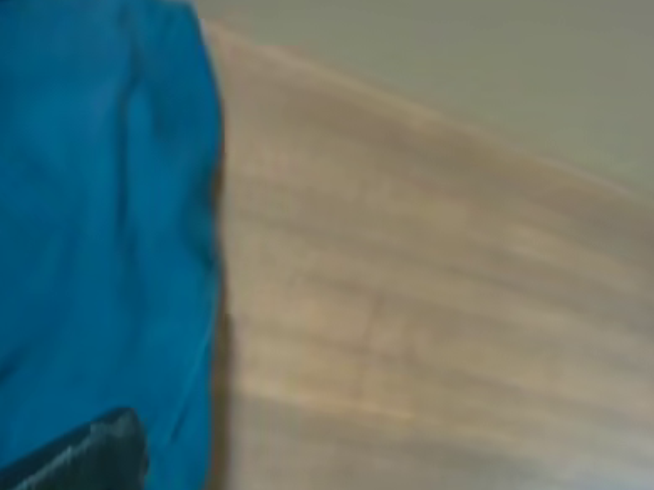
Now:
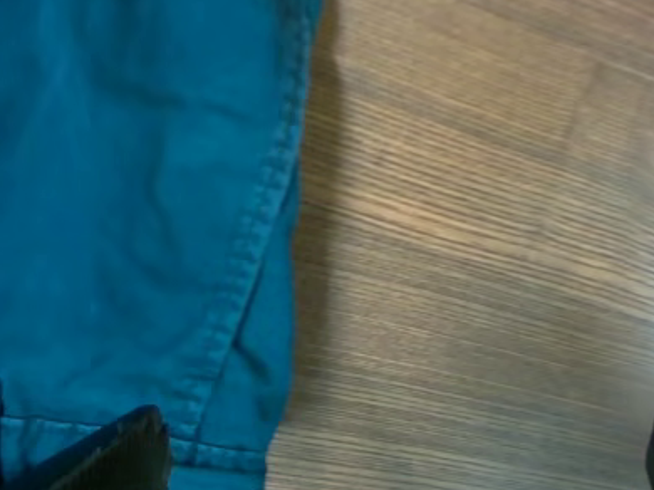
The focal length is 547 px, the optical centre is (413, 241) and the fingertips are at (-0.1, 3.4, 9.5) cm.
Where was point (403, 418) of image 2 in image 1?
out of view
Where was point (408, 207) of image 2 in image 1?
[277, 383]
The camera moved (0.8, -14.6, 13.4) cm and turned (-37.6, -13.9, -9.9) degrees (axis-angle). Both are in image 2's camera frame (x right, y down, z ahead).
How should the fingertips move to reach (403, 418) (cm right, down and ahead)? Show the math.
Match in image 1: out of view, so can't triangulate
Depth ≈ 22.8 cm
Right of the camera = (x - centre x) × depth / focal length = (403 - 413) × 22.8 / 547 = -0.4 cm
Down from the camera = (y - centre y) × depth / focal length = (418 - 241) × 22.8 / 547 = 7.4 cm
From the fingertips = (right, down, depth) - fingertips = (-0.4, 7.4, 22.8) - (-0.1, 3.4, 9.5) = (-0.3, 4.0, 13.3) cm
Between the fingers? no
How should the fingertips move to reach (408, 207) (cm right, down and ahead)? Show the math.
Match in image 1: (277, 383)
Lens distortion: small
Without the rotation = (277, 383) rotated by (37.6, 13.9, 9.9) degrees = (423, -6)
Parallax in y = -6 - 207 = -213 px
Pixels from centre = -6 - 241 = -247 px
Depth = (focal length × move down - pixels from centre × move ahead) / parallax = (547 × (-14.6) - (-247) × 13.4) / (-213) = (-7986.2 - (-3309.8)) / (-213) = -4676.4 / (-213) = 22.0 cm
Right of the camera = (x - centre x) × depth / focal length = (408 - 413) × 22.0 / 547 = -0.2 cm
Down from the camera = (y - centre y) × depth / focal length = (207 - 241) × 22.0 / 547 = -1.4 cm
From the fingertips = (right, down, depth) - fingertips = (-0.2, -1.4, 22.0) - (-0.1, 3.4, 9.5) = (-0.1, -4.8, 12.5) cm
Between the fingers? no
